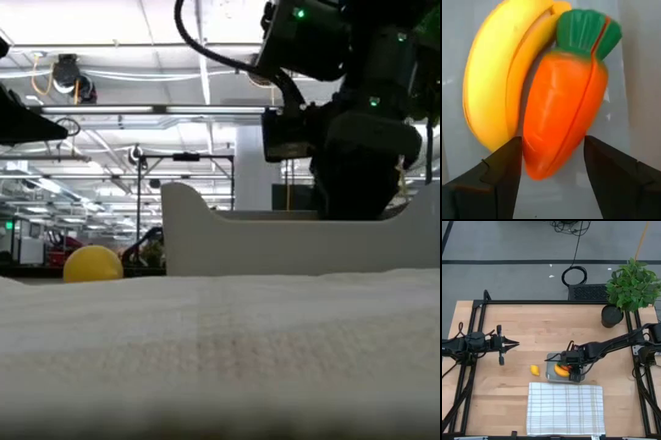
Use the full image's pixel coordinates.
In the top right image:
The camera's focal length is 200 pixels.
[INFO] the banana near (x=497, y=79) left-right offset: left 3.0 cm
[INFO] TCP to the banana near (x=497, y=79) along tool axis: 1.1 cm
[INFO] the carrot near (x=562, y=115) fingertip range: 1.8 cm
